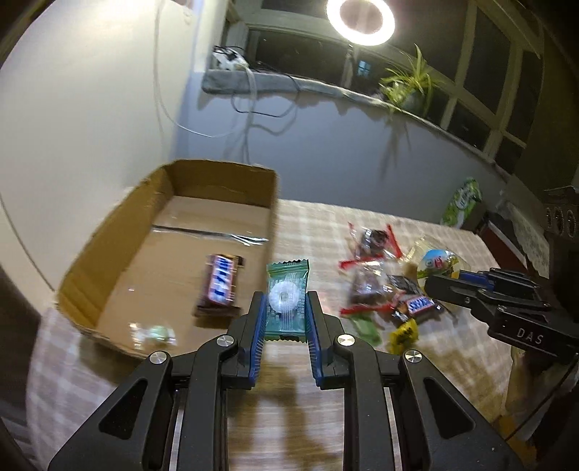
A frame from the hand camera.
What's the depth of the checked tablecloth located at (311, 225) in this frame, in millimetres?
I'd say 327 mm.
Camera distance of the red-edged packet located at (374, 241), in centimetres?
The camera is 28.3 cm from the red-edged packet located at (374, 241).
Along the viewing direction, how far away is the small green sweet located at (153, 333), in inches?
Maybe 5.8 in.
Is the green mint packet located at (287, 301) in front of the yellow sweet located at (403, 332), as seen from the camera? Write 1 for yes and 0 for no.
1
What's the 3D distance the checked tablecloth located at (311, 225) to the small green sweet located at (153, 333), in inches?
Approximately 9.9 in.
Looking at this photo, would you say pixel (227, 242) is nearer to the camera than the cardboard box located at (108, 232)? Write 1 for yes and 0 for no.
0
